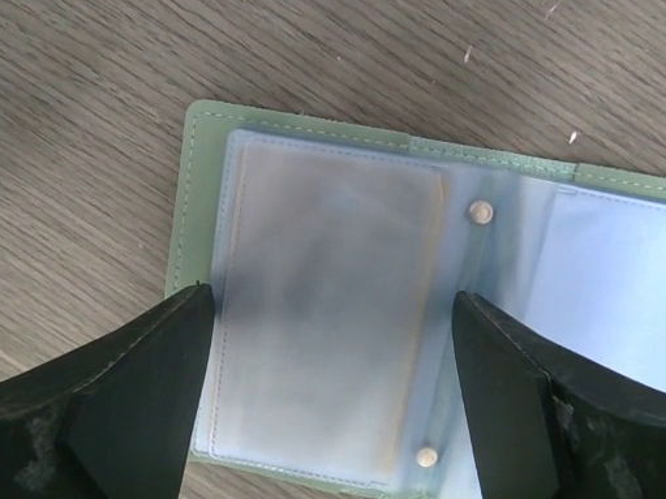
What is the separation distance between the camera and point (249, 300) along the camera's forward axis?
0.510ft

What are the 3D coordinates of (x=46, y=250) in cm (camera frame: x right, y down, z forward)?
(-8.3, 0.0, 16.3)

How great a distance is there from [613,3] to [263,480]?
16.4 centimetres

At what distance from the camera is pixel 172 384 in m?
0.118

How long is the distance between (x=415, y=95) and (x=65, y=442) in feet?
0.371

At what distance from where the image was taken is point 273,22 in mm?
145

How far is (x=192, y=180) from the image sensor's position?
0.508ft

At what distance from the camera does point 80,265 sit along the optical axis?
0.163 metres

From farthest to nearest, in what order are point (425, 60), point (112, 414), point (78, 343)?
point (78, 343)
point (425, 60)
point (112, 414)

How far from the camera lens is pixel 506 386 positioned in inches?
3.95

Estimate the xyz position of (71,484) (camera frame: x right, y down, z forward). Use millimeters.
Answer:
(-34, 31, 74)

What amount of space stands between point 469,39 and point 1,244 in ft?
0.468

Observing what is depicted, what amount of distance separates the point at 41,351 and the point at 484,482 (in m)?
0.131

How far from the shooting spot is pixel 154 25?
14.8cm

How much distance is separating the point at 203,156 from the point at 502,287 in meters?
0.087

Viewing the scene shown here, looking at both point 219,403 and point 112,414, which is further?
point 219,403

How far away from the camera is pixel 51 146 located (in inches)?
6.16

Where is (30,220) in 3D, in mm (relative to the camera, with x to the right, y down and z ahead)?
(-87, -8, 161)

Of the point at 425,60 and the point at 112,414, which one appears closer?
the point at 112,414

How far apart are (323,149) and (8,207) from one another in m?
0.093

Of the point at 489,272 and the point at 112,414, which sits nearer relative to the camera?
the point at 112,414

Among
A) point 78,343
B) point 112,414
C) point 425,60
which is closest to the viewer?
point 112,414

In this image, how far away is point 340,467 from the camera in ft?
0.532
